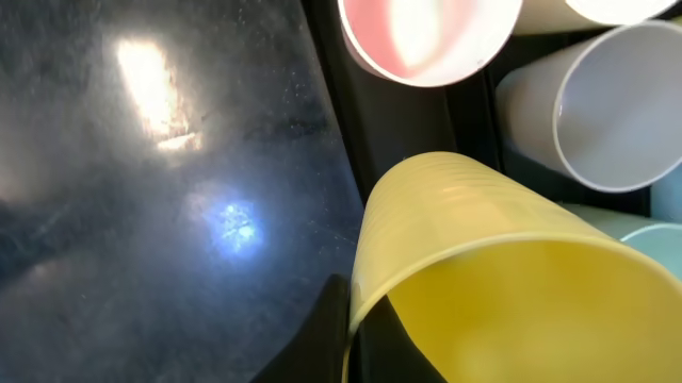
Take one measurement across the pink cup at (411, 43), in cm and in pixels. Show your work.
Actual span ≈ 6.6 cm
Edges: (346, 43), (504, 43)
Span in the image = 504 - 346 = 158 px
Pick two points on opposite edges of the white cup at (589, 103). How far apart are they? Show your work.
Actual span ≈ 6.6 cm
Edges: (589, 40), (589, 186)
Span in the image = 186 - 40 = 146 px
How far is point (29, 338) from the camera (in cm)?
24.3
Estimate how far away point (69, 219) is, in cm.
22.8
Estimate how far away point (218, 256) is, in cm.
24.6
